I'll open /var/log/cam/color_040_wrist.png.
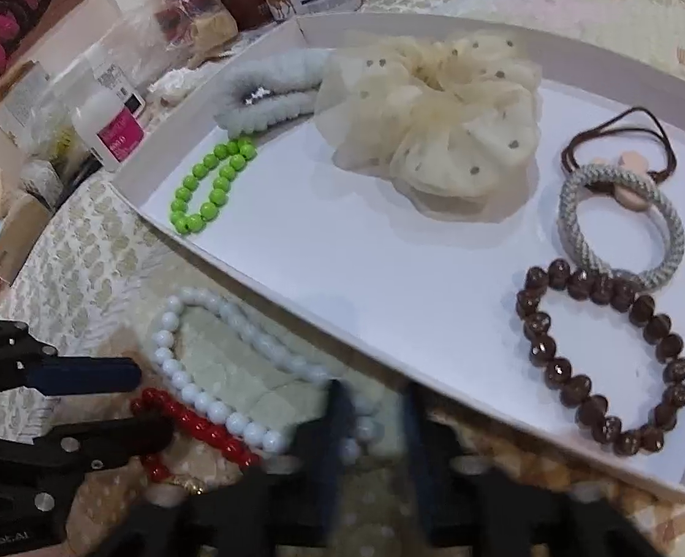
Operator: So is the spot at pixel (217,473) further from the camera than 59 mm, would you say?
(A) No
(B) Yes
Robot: (B) Yes
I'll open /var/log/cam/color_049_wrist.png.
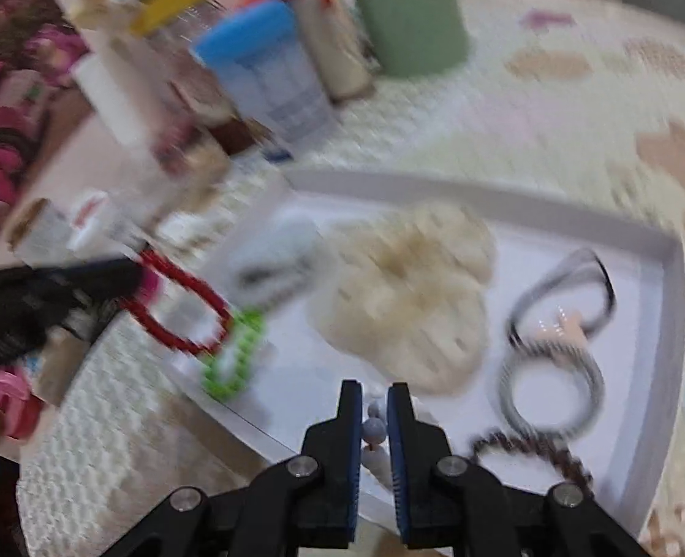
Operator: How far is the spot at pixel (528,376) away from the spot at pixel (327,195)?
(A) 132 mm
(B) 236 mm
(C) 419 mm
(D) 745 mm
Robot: (B) 236 mm
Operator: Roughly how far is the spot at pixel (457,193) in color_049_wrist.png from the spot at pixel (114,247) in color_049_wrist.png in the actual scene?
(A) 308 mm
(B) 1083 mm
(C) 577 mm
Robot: (A) 308 mm
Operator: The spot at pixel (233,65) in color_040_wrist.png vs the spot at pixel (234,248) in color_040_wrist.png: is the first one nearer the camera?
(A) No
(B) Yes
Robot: (A) No
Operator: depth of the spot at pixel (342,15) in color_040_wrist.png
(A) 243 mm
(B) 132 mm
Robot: (A) 243 mm
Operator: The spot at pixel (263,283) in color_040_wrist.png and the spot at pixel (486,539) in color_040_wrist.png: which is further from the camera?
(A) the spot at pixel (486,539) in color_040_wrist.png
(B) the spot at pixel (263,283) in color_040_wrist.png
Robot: (B) the spot at pixel (263,283) in color_040_wrist.png
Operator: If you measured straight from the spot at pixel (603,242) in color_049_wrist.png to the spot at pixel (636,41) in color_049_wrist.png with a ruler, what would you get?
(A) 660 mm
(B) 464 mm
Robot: (B) 464 mm
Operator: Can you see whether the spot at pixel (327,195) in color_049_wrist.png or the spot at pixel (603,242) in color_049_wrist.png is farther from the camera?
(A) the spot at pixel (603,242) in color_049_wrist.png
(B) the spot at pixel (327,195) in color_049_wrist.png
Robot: (B) the spot at pixel (327,195) in color_049_wrist.png
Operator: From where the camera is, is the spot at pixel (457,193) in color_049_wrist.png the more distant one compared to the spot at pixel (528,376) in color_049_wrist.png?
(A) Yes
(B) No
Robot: (A) Yes
